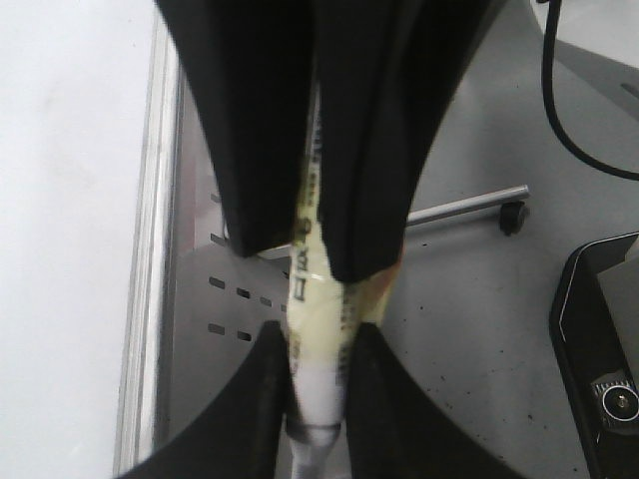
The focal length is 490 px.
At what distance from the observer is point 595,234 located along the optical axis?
103.3cm

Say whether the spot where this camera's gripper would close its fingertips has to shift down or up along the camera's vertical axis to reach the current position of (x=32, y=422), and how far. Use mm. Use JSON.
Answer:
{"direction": "down", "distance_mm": 63}

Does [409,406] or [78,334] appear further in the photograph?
[78,334]

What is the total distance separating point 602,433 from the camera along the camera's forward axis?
2.593 ft

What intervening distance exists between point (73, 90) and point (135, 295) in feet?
0.466

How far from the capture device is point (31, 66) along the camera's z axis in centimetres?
31.3

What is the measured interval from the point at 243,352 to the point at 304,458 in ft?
1.152

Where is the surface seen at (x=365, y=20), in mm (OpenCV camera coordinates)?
(7, -31, 77)

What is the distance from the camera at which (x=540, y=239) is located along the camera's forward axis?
107.3 centimetres

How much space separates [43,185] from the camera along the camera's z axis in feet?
0.932

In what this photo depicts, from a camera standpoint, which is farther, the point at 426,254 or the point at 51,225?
the point at 426,254

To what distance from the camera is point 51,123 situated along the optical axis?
11.88 inches

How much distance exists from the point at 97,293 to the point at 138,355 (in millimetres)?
41

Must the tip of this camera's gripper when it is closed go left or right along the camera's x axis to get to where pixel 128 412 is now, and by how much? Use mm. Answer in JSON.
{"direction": "left", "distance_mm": 97}

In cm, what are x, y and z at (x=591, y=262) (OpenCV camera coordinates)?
(50.1, 7.9, 91.7)

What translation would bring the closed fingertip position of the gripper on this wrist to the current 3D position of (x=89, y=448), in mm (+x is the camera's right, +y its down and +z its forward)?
(-111, 77, 123)

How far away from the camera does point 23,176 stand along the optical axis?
0.282 meters

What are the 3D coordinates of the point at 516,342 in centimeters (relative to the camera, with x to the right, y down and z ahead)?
(40.3, 25.2, 101.6)

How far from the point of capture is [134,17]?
0.359 meters

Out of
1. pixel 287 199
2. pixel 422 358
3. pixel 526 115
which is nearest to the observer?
pixel 287 199

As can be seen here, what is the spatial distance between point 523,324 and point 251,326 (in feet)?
2.464

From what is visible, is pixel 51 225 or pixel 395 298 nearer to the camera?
pixel 51 225

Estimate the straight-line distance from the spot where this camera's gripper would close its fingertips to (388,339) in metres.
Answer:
1.052

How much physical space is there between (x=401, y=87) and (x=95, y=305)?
0.770 ft

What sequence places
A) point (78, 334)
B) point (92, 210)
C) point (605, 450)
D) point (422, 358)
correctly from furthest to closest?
point (422, 358), point (605, 450), point (92, 210), point (78, 334)

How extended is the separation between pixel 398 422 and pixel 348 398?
0.030 metres

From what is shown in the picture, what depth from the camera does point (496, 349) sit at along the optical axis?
1026 mm
